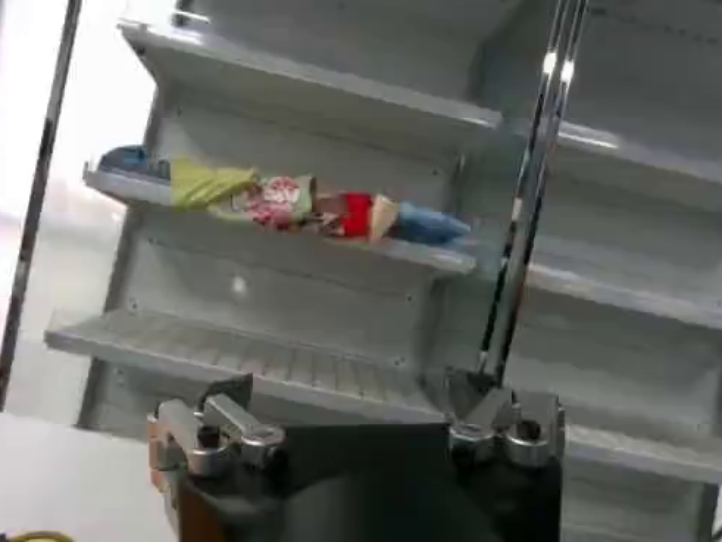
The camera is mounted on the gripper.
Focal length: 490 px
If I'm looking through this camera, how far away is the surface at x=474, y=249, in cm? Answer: Somewhere near 113.7 centimeters.
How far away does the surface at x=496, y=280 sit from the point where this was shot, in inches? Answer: The depth is 39.6 inches.
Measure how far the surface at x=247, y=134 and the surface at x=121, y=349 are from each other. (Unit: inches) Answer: Looks like 28.1 inches.
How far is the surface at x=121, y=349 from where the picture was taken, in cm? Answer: Looks like 103.8 centimeters.
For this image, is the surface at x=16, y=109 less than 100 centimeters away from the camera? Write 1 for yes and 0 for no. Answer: 0
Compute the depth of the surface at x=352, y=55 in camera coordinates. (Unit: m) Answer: Somewhere near 1.450 meters.
